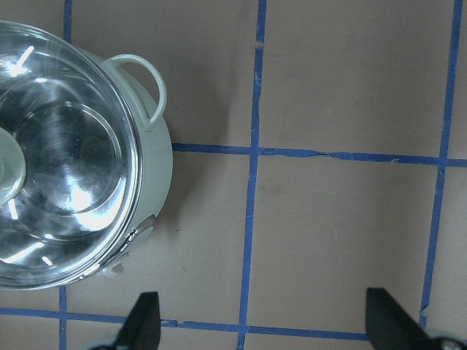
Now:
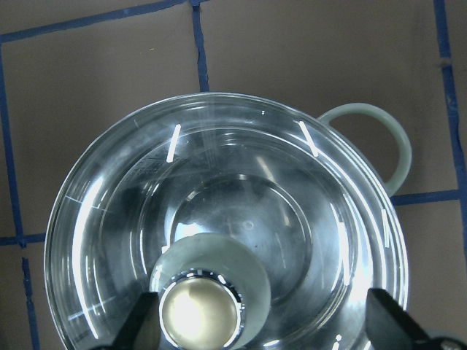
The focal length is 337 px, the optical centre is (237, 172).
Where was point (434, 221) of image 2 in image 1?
[229, 169]
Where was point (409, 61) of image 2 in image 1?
[232, 40]
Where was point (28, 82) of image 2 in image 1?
out of view
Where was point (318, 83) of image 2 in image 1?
[160, 43]
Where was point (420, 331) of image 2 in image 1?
on the gripper
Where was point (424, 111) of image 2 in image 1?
[236, 82]
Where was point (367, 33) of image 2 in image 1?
[204, 9]
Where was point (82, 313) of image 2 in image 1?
out of view
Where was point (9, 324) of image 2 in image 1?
out of view
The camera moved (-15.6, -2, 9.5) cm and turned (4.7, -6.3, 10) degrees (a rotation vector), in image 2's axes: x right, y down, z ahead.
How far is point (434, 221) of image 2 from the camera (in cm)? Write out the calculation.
Same point in image 1: (229, 169)
Lens distortion: small
Corrected for the turn = (229, 169) rotated by (-4.7, 6.3, -10) degrees = (268, 195)
Parallax in x = 268 − 434 = -166 px
Pixels from centre = 268 − 237 = 31 px
Depth = (focal length × move right − pixels from centre × move ahead) / parallax = (337 × (-15.6) − 31 × 9.5) / (-166) = (-5257.2 − 294.5) / (-166) = -5551.7 / (-166) = 33.4 cm
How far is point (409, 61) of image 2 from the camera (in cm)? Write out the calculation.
Same point in image 1: (232, 40)
Lens distortion: small
Corrected for the turn = (232, 40) rotated by (-4.7, 6.3, -10) degrees = (249, 70)
Parallax in x = 249 − 409 = -160 px
Pixels from centre = 249 − 237 = 12 px
Depth = (focal length × move right − pixels from centre × move ahead) / parallax = (337 × (-15.6) − 12 × 9.5) / (-160) = (-5257.2 − 114) / (-160) = -5371.2 / (-160) = 33.6 cm
